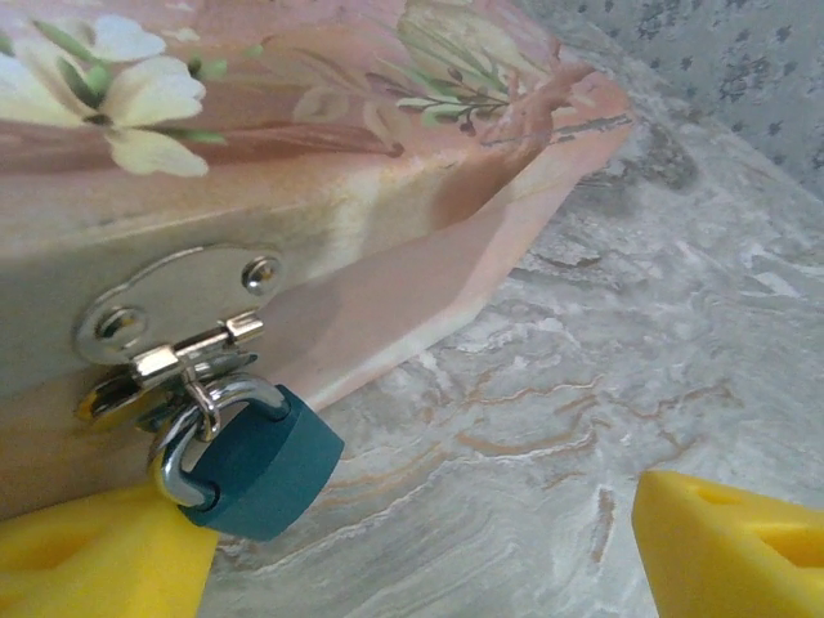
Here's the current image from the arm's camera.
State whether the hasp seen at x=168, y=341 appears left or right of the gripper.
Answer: left
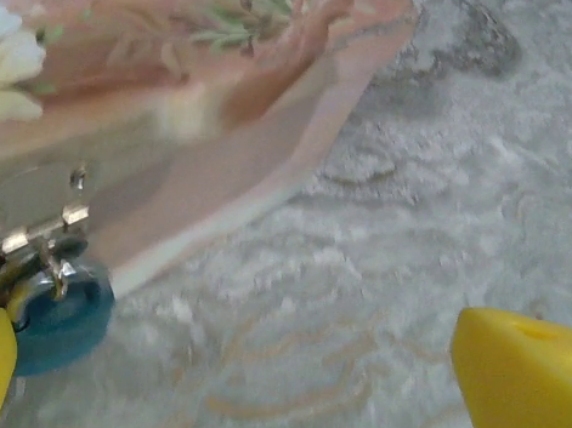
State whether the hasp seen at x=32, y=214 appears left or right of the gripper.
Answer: left
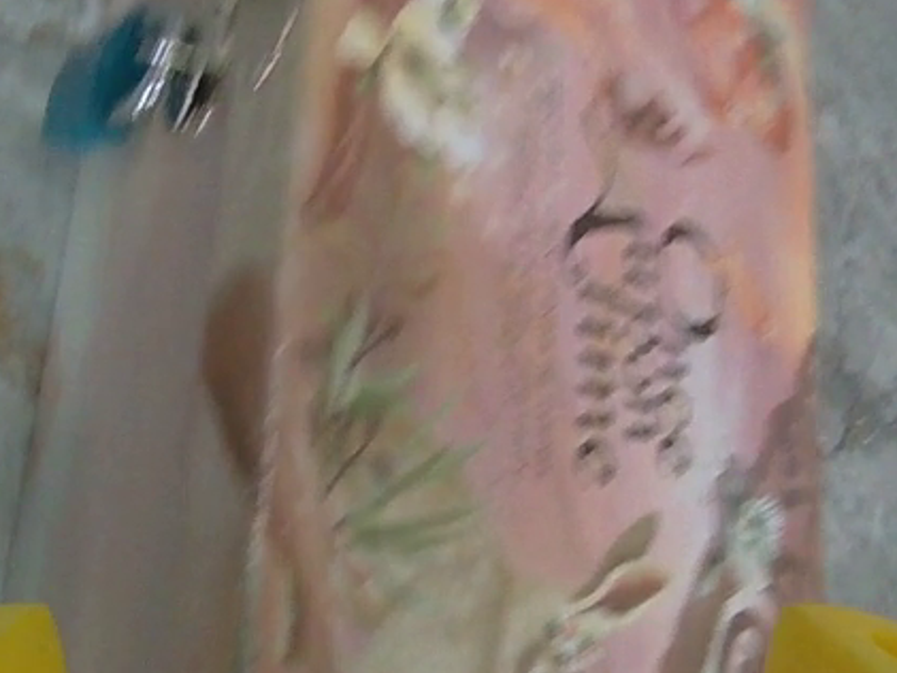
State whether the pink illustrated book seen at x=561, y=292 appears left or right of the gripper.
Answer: right
